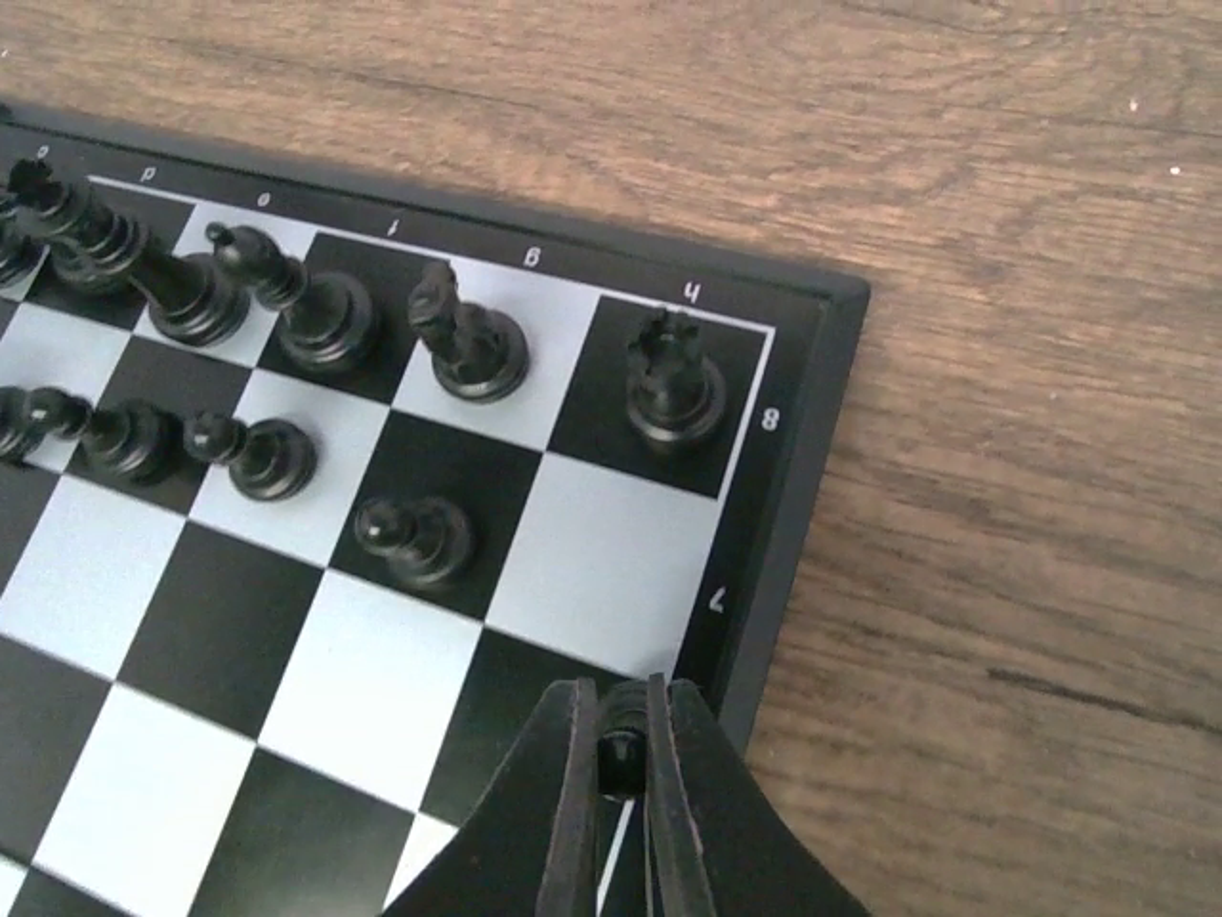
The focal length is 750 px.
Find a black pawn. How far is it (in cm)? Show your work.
Location: (270, 457)
Opposite edges: (187, 452), (315, 464)
Size in pixels = √((315 - 187)² + (464 - 452)²) = 129 px
True size ≈ 2.3 cm
Distance = focal length · true size / size in pixels = 750 · 2.3 / 129 = 13.4 cm
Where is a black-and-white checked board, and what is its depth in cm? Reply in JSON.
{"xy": [252, 730], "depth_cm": 12.8}
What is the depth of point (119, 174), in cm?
16.8
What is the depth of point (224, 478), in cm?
14.2
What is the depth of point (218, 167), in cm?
16.3
